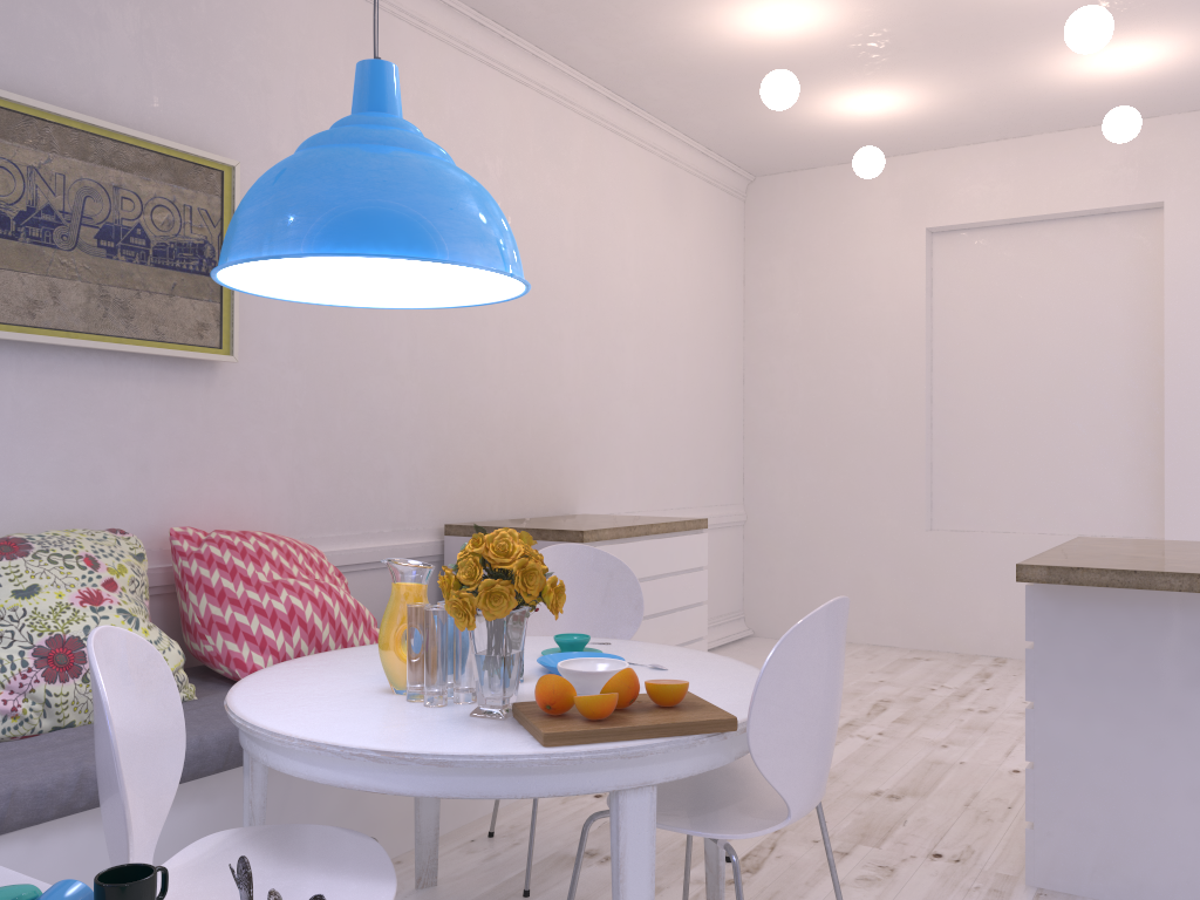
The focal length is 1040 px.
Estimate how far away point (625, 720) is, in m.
1.827
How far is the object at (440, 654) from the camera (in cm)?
200.4
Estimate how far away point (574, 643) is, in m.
2.446
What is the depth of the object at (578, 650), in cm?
246.8
